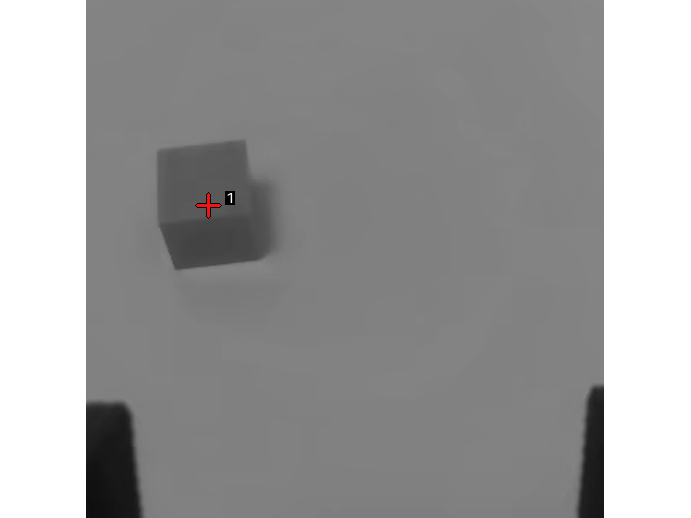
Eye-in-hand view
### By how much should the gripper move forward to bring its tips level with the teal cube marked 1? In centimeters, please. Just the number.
19.9

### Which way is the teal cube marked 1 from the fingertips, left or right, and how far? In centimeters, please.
left by 4.7

